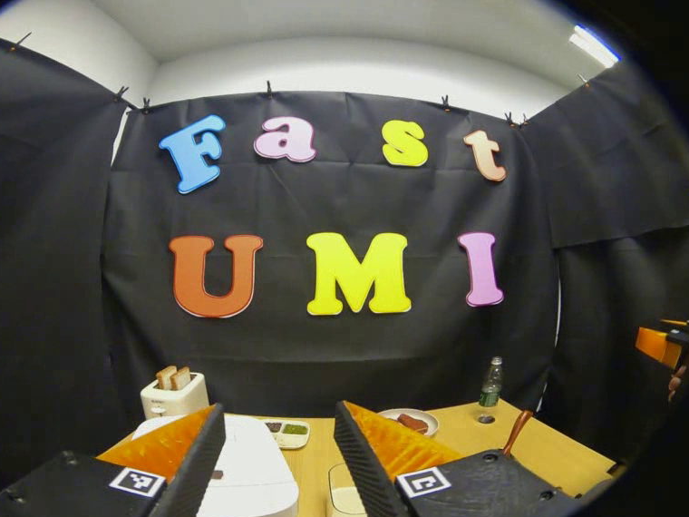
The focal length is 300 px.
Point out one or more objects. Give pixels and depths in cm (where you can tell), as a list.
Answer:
- cream rice container [343,509]
- white rice cooker [247,489]: 21.4 cm
- toaster [174,399]: 47.4 cm
- small compartment tray [288,430]: 62.5 cm
- plate [430,417]: 68.0 cm

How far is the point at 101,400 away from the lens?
0.57m

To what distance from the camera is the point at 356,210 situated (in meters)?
0.96

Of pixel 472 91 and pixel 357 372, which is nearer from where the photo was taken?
pixel 357 372

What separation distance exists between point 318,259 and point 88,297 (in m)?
0.77

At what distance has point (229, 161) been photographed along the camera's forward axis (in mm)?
899

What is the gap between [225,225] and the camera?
872 millimetres

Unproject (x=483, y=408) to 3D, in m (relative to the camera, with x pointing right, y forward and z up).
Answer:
(0.427, 0.657, -0.465)

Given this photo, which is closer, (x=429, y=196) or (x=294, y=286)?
(x=294, y=286)

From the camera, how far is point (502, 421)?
24.74 inches

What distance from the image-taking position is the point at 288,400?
809 mm

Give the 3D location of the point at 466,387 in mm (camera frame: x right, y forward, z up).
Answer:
(480, 912, -523)

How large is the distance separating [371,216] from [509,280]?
1.980 ft

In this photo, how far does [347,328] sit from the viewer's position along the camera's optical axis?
2.918 ft

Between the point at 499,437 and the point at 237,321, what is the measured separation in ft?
2.85

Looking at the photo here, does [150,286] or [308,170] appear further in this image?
[308,170]

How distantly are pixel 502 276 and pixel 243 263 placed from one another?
932 millimetres

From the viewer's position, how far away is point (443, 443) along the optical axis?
1.828 ft
